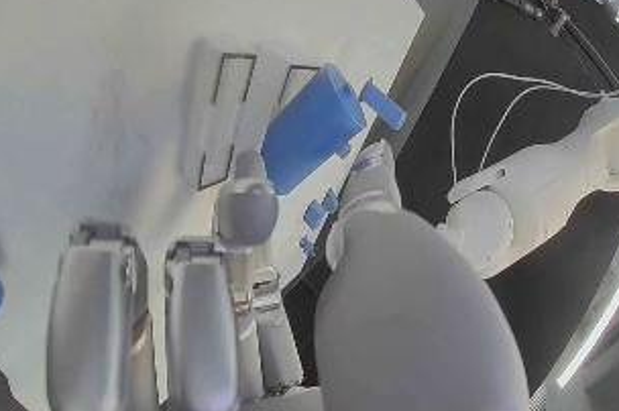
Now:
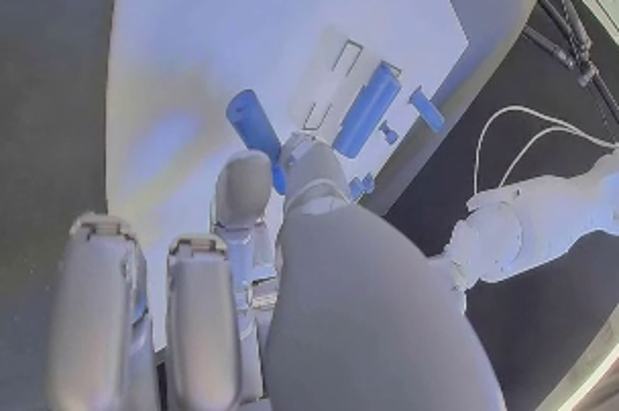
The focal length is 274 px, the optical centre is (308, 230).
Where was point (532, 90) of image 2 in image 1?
[500, 53]
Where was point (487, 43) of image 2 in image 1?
[445, 14]
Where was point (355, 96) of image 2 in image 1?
[270, 125]
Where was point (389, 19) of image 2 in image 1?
[303, 8]
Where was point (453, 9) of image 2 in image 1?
out of view
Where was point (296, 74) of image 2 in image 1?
[169, 126]
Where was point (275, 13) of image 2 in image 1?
[97, 61]
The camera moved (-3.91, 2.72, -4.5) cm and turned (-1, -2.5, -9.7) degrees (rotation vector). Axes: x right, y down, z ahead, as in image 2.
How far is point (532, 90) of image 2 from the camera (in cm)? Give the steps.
Same point in image 1: (500, 53)
Lens distortion: too large to triangulate
Estimated depth ≈ 53.6 cm
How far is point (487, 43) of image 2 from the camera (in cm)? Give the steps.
Same point in image 1: (445, 14)
Lens distortion: too large to triangulate
Estimated depth ≈ 36.3 cm
